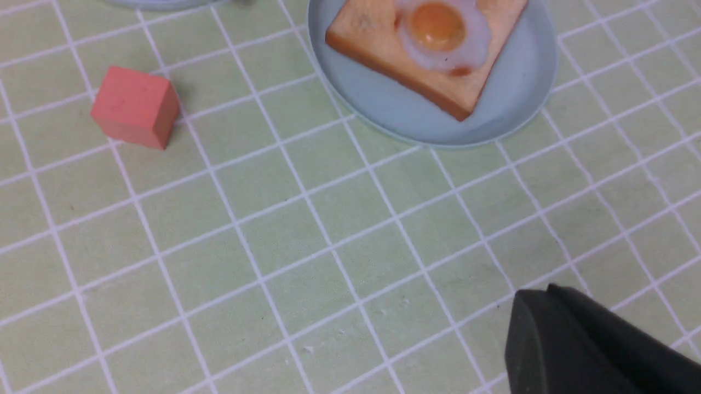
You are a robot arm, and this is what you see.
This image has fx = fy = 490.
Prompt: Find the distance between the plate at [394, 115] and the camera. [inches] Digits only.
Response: 14.3

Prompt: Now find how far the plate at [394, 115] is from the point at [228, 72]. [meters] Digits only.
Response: 0.125

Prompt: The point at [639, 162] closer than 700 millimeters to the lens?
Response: yes

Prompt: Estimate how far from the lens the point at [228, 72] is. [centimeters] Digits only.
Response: 36.1

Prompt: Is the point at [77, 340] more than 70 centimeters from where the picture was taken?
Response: no

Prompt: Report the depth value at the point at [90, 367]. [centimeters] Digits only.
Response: 28.2

